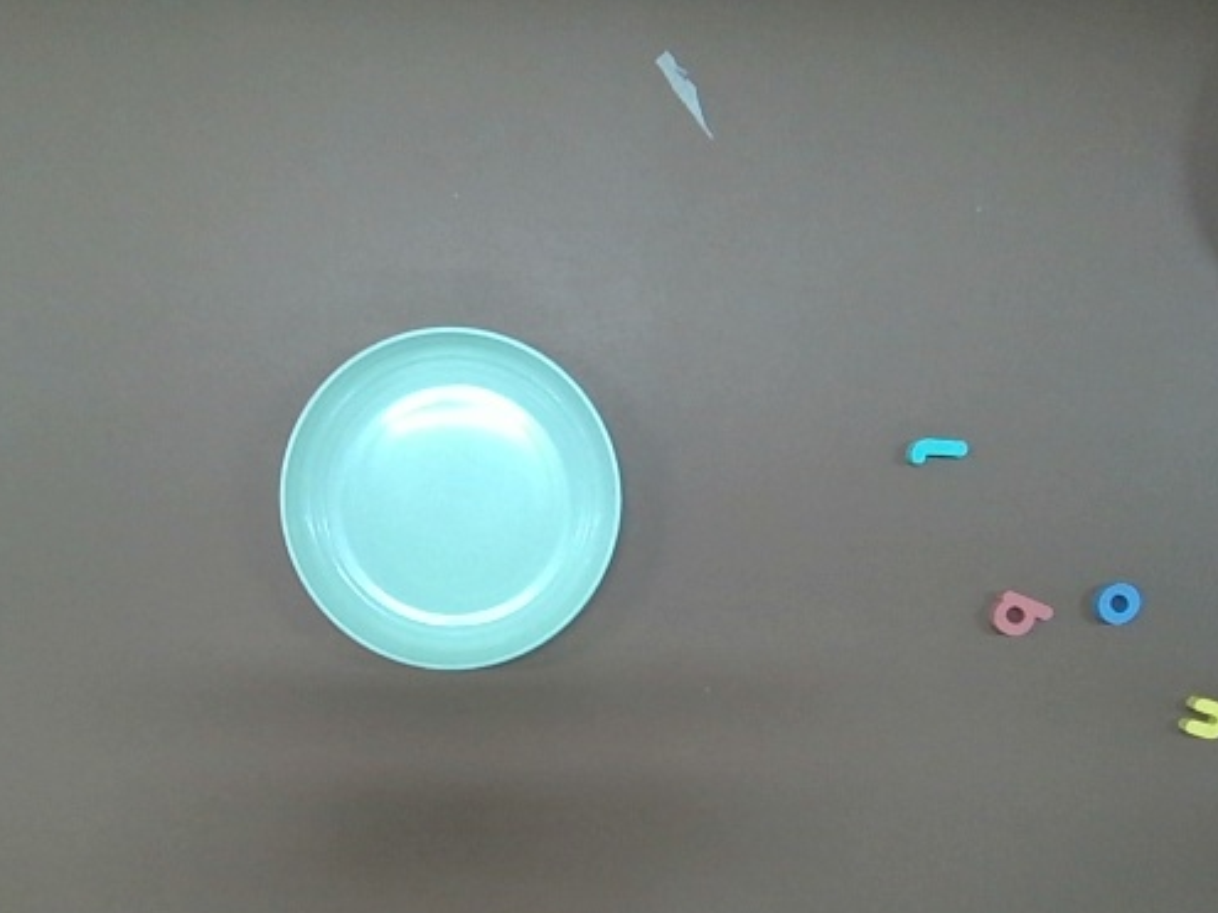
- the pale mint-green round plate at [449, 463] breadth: 19.6cm
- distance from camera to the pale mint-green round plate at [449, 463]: 57.1cm
